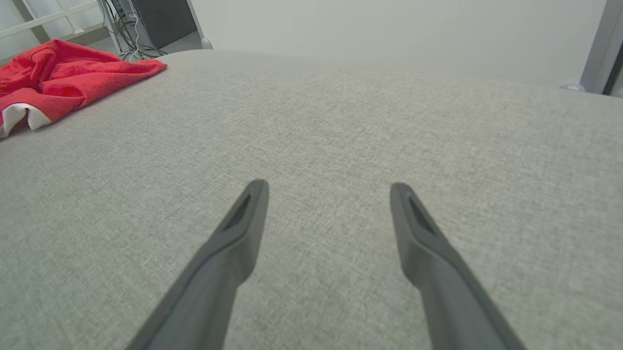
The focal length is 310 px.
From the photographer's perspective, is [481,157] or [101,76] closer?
[481,157]

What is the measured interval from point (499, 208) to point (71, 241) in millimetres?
216

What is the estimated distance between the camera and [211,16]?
92.2 cm

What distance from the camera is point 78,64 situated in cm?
35.6

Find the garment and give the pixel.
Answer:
(36,85)

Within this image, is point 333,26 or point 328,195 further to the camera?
point 333,26

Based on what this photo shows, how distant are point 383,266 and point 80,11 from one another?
324.8 centimetres

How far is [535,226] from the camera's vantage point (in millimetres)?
122

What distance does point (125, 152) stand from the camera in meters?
0.236

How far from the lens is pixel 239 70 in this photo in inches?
14.04

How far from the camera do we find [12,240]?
184mm

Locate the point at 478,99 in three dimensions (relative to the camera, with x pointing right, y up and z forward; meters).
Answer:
(0.123, 0.056, 0.220)

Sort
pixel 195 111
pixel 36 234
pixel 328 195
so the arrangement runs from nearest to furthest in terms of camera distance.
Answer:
1. pixel 328 195
2. pixel 36 234
3. pixel 195 111

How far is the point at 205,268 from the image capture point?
0.074 metres

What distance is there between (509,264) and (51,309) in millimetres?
193

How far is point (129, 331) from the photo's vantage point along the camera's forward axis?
12.3cm

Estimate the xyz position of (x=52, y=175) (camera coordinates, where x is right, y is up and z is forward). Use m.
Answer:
(-0.189, 0.000, 0.232)

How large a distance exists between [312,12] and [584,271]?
2.283 ft
